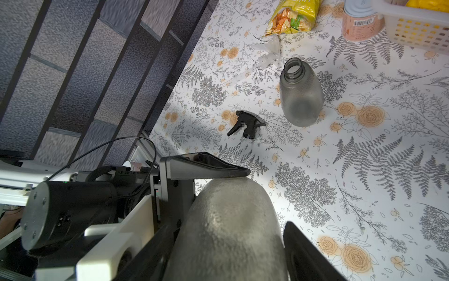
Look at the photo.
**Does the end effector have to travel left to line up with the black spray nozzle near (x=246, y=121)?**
Nope

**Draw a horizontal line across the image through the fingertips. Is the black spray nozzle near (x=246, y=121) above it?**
Yep

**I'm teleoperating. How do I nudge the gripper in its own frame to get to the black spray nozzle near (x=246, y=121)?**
50 mm right, then 53 mm down, then 334 mm forward

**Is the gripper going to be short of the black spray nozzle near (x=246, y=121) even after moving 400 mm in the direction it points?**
Nope

